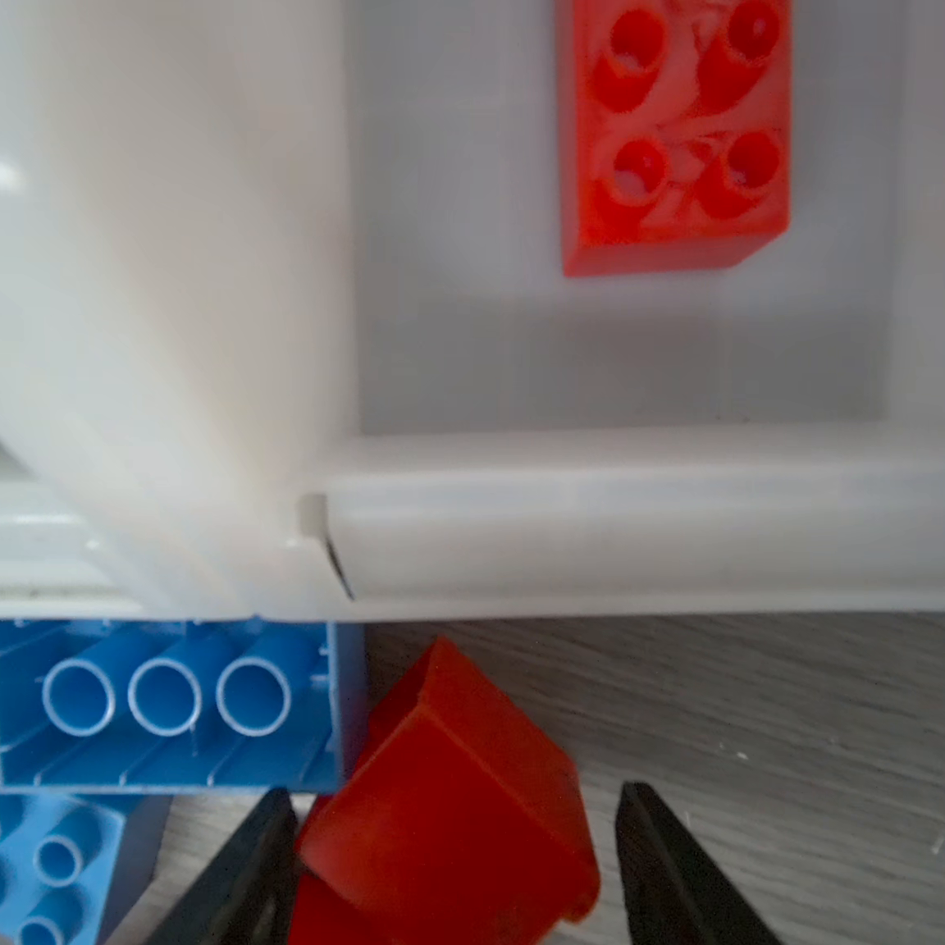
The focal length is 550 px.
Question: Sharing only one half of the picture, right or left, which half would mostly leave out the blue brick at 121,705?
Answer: Right.

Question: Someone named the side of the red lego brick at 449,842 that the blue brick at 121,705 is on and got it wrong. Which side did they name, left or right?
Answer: Right.

